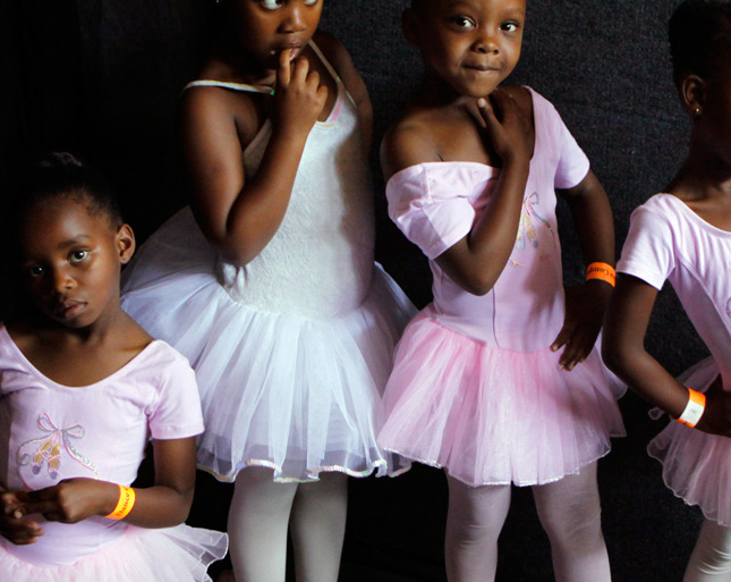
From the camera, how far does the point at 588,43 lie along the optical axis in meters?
1.83

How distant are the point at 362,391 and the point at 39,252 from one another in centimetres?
56

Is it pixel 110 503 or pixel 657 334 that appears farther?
pixel 657 334

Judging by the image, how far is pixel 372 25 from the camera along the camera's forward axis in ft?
6.67

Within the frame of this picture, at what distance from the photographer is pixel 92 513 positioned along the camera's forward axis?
1.45 m

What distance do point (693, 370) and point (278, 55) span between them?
862 mm

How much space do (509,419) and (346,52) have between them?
2.34 feet

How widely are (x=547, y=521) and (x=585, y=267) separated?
0.46 m

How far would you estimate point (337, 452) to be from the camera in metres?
1.67

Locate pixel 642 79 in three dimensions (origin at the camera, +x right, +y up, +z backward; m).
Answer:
(0.49, 0.37, -1.80)

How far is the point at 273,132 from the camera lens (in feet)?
5.27

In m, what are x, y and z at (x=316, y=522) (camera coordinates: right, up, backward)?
(-0.09, -0.43, -1.91)

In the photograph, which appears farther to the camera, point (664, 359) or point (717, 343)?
point (664, 359)

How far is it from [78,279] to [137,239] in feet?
1.80

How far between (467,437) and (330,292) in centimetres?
35

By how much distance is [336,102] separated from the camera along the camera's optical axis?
5.69 ft

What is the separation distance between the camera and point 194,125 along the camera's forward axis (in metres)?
1.61

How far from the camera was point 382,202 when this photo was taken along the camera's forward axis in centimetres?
210

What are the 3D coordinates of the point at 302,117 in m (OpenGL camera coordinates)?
(-0.10, 0.27, -1.59)

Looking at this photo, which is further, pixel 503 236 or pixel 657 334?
pixel 657 334

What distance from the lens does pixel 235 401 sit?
5.39 feet
